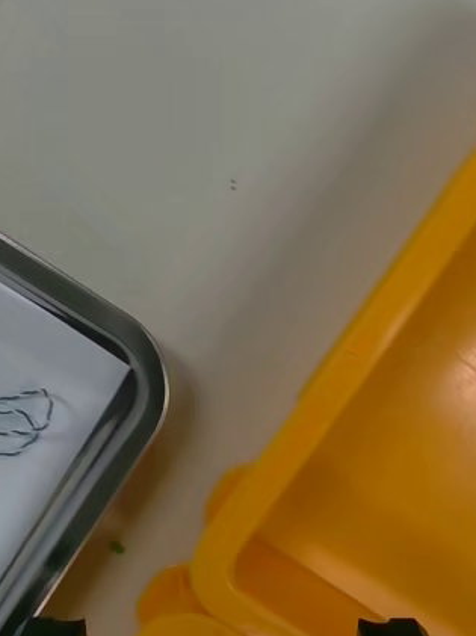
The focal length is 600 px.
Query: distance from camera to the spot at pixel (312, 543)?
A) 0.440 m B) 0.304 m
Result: B
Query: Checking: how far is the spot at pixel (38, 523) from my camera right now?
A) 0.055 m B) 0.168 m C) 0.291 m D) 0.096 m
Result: C
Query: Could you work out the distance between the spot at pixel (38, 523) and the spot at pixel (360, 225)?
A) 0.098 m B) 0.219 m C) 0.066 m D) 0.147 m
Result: B
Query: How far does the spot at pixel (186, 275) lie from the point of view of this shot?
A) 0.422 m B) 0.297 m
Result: B
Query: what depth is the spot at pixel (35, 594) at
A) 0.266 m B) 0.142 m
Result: A
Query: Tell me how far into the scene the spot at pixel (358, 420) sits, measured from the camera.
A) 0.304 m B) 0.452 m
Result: A
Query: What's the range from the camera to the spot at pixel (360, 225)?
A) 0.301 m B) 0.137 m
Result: A
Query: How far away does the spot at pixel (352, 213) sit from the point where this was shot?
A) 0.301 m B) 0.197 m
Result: A
